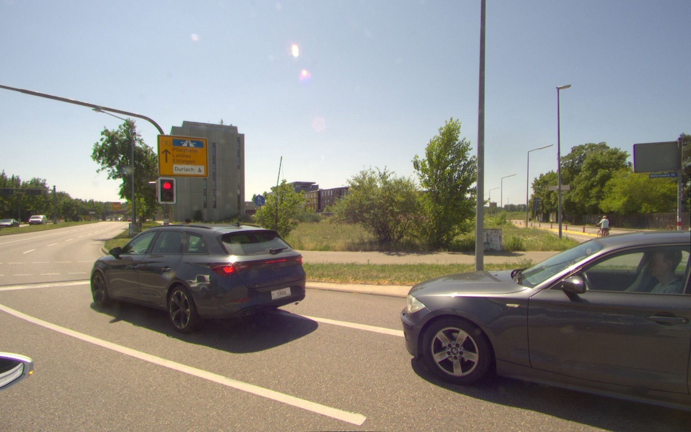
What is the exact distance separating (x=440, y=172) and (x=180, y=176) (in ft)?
40.3

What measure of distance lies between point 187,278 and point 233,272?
0.74 metres

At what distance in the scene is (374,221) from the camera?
16926mm

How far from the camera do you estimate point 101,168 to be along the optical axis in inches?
1335

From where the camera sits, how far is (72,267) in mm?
12377

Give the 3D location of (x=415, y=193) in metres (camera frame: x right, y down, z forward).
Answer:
(3.87, -1.58, 19.62)

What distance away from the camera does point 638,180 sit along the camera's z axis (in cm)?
4722

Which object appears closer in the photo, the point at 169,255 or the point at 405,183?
the point at 169,255

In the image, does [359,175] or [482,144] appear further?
[359,175]

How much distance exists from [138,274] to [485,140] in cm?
803

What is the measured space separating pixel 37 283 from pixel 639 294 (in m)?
12.2

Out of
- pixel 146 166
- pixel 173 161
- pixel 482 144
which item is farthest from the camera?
pixel 146 166

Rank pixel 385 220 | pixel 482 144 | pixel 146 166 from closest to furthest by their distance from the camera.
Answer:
1. pixel 482 144
2. pixel 385 220
3. pixel 146 166

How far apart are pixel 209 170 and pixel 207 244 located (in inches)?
400

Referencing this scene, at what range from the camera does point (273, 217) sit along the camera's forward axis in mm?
21067

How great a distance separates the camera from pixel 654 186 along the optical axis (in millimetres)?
48275

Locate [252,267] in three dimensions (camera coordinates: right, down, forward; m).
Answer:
(-1.23, 0.56, 4.65)

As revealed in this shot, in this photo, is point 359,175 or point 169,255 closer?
point 169,255

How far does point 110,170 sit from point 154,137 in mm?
23237

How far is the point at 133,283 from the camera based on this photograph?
551 cm

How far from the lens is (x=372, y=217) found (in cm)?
1643

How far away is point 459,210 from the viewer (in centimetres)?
1789

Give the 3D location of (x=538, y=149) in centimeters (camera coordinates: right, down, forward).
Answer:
(2041, -739, 3738)
